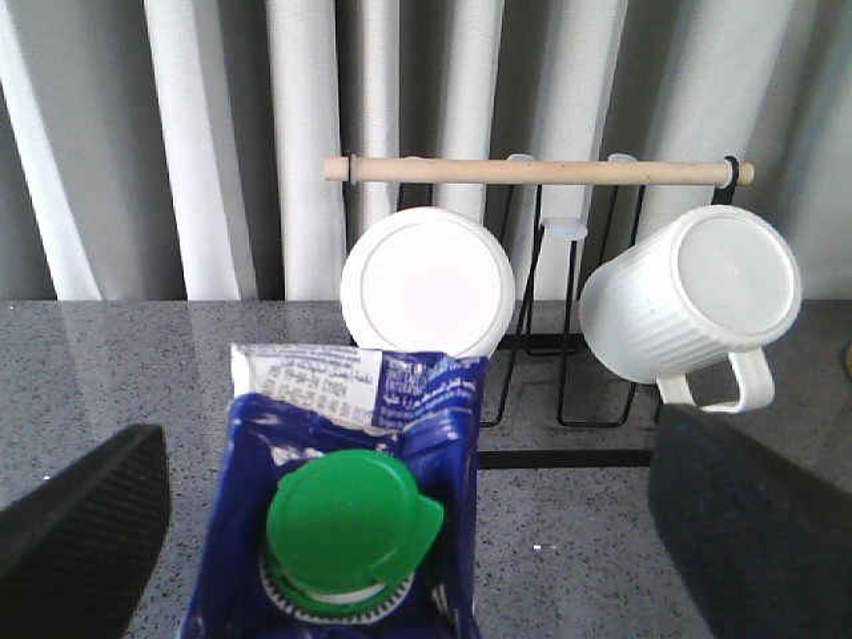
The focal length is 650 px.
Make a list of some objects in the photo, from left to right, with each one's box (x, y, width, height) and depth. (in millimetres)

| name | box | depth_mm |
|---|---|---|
| white curtain | [0, 0, 852, 300] | 519 |
| white mug | [579, 205, 222, 208] | 326 |

